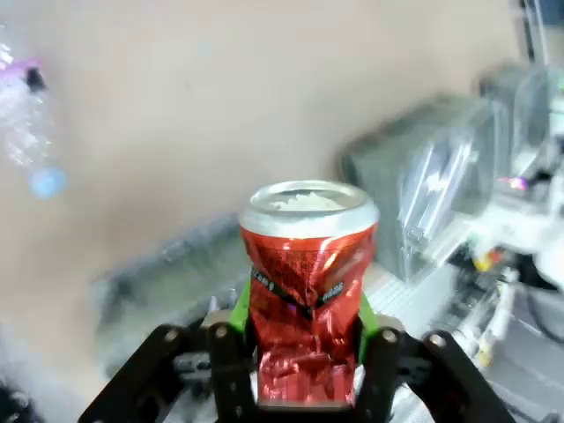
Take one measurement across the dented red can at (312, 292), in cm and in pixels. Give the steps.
Physical span ≈ 4.1 cm
Endpoints: (250, 292), (360, 292)
Apparent span = 360 - 250 = 110 px
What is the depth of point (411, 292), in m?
0.859
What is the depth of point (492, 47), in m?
0.532
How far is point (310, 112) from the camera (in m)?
0.376
